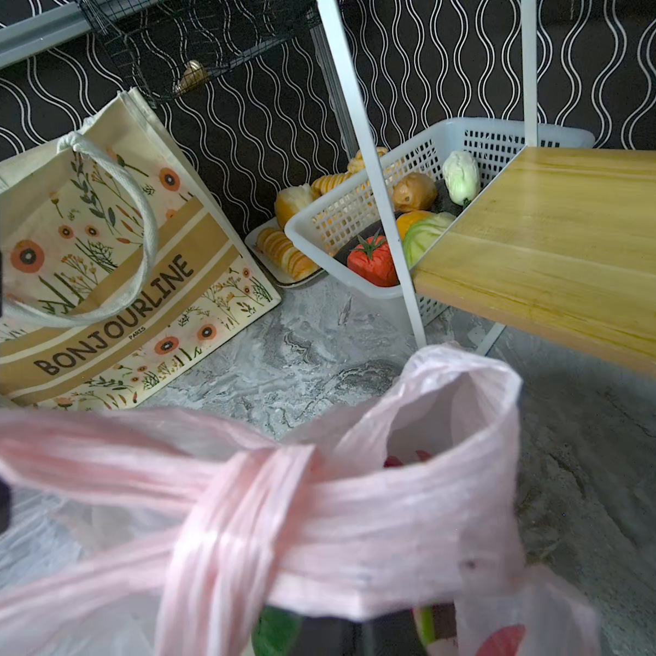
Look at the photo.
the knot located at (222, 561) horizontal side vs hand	left
